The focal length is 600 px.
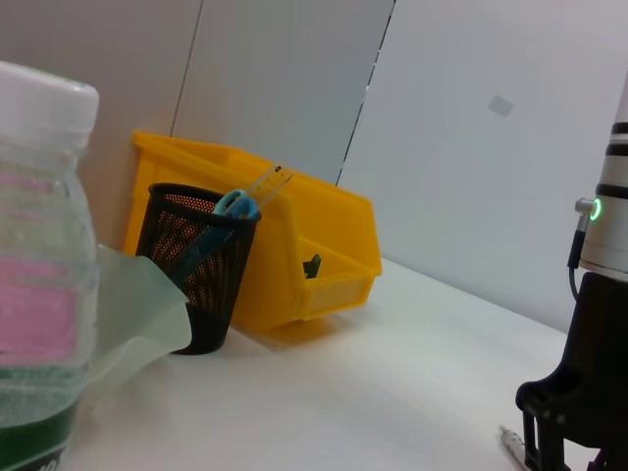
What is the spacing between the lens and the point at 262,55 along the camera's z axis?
0.664 m

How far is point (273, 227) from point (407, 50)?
525 millimetres

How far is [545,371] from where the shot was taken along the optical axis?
2.073ft

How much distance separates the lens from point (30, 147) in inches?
6.33

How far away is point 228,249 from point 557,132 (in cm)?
57.8

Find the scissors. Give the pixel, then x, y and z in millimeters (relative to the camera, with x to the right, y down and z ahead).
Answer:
[235, 206], at (-52, -23, 435)

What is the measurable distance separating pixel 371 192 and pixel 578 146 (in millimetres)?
295

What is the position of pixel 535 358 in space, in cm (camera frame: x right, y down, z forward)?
(25.2, 13.4, 66.5)

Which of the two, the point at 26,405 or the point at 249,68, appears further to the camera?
the point at 249,68

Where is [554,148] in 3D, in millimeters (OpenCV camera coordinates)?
(335, -121, 815)

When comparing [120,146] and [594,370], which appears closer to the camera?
[594,370]

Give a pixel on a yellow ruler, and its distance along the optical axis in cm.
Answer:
(270,182), 43.7 cm

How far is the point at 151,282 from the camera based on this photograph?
0.397m

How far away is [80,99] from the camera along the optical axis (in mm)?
164

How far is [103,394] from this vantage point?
0.337 meters

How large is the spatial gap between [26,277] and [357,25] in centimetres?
73.1

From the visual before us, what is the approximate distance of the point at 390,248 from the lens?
928 mm

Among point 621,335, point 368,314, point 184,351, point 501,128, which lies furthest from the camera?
point 501,128

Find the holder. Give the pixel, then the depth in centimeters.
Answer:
(198, 266), 41.4 centimeters

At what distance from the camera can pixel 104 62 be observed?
19.35 inches
